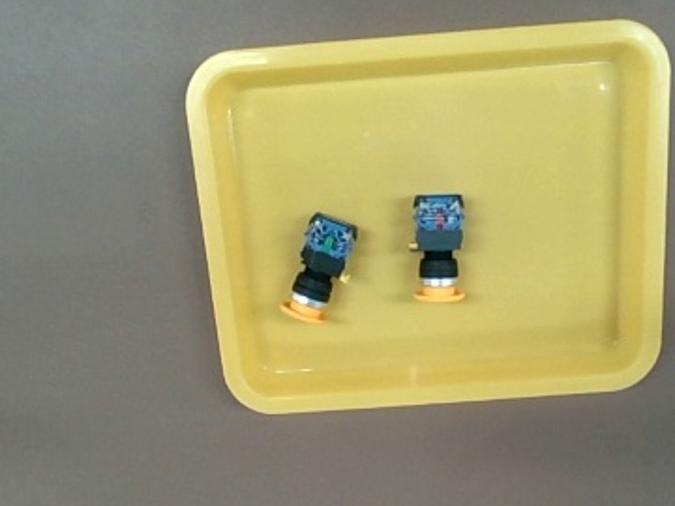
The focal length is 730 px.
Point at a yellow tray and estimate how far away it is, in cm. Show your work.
Pixel: (600, 160)
Edges: (204, 235), (666, 202)
Apparent span = √((666 - 204)² + (235 - 202)²) = 463 px
True span ≈ 33.6 cm
Depth = focal length · true span / apparent span = 730 · 33.6 / 463 = 53.0 cm
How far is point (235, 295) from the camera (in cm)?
54.9
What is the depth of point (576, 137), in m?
0.532
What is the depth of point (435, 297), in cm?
53.8
